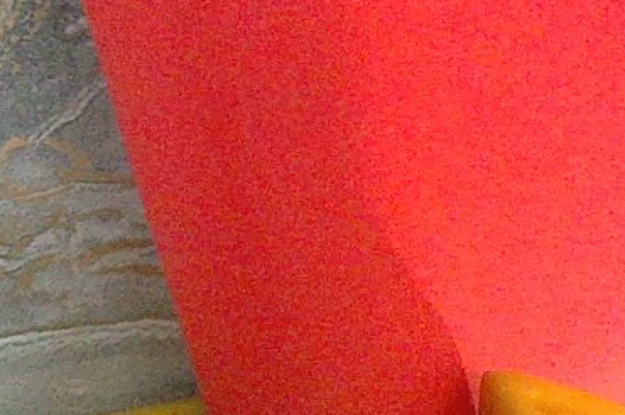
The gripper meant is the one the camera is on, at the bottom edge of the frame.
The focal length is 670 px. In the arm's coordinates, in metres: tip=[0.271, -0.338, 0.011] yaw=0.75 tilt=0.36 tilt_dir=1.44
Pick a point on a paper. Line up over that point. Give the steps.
Paper: pixel (468, 59)
Spot straight below the gripper: (350, 410)
Error right in the image ≈ 0.015 m
Error up in the image ≈ 0.049 m
Image right, in the arm's axes = (cos(yaw), sin(yaw)) = (cos(0.75), sin(0.75)) = (0.732, 0.682)
Image up, in the arm's axes = (-sin(yaw), cos(yaw)) = (-0.682, 0.732)
Move = error right × image right + error up × image up = 0.015 × (0.732, 0.682) + 0.049 × (-0.682, 0.732) = (-0.022, 0.046) m
Target = tip + move = (0.271, -0.338) + (-0.022, 0.046) = (0.249, -0.292) m
Length of the move = √((-0.022)² + 0.046²) = 0.051 m
Lined up already (within 0.02 m)? 0.051 ≥ 0.02, so no
